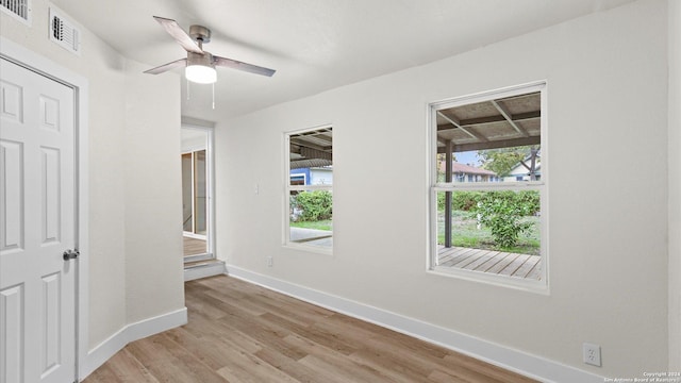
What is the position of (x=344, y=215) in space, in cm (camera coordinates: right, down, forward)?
(4, 26, 344)

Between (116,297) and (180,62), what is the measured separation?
1955mm

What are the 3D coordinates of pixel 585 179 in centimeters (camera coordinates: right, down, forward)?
(159, -8, 207)

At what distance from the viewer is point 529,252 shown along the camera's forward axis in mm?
2451

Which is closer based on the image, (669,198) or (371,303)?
(669,198)

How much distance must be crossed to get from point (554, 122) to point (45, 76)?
10.7ft

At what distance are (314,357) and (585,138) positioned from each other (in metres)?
2.49

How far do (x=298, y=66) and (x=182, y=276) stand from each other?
7.63 ft

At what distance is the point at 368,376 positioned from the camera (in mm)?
2283

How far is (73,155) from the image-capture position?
2.14 metres

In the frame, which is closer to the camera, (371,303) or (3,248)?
(3,248)

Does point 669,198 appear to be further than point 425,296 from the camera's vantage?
No

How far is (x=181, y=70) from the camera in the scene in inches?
119

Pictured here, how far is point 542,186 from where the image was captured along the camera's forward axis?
91.1 inches

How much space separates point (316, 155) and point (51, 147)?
2488mm

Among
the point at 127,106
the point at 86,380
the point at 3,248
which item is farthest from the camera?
the point at 127,106

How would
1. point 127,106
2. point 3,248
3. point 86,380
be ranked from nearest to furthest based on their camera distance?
point 3,248 → point 86,380 → point 127,106

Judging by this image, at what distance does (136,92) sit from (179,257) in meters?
1.58

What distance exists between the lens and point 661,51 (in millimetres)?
1824

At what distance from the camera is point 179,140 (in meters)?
3.09

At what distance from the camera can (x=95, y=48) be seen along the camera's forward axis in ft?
7.68

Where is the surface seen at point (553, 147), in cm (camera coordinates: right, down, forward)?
(147, -30, 219)

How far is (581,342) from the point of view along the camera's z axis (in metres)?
2.08
